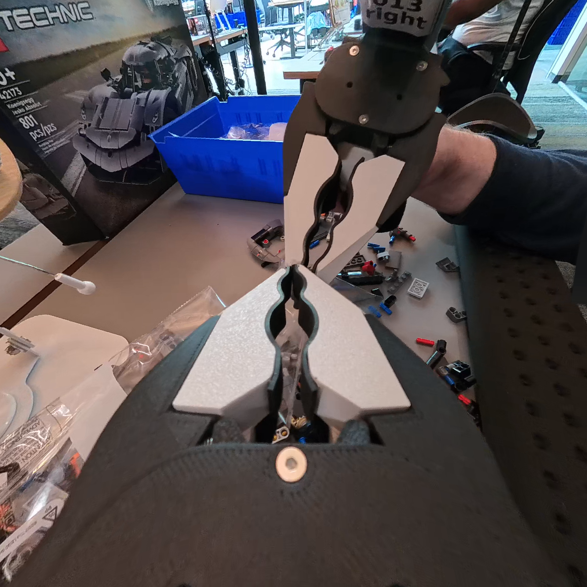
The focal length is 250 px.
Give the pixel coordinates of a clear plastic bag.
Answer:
(290, 356)

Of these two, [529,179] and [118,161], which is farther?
[118,161]

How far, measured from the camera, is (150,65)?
0.406 metres

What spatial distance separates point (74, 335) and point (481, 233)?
19.56 inches

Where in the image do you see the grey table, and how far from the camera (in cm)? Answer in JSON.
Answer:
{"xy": [178, 254], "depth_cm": 36.0}

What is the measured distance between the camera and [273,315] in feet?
0.321

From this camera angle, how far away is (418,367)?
74 mm

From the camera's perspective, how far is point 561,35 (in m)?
3.094

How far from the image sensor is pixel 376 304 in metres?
0.275

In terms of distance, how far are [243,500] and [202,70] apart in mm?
3361

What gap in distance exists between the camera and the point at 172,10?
1.391 ft

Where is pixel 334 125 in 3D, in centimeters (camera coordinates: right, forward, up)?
(2.5, 15.1, 10.3)

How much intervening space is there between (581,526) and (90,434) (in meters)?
0.318

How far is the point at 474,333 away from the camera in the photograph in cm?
23.1

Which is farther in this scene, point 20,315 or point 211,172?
point 211,172

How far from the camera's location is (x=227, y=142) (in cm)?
35.2

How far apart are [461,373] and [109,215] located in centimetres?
51.2

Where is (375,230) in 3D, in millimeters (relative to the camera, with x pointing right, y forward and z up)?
(49, 149, 38)
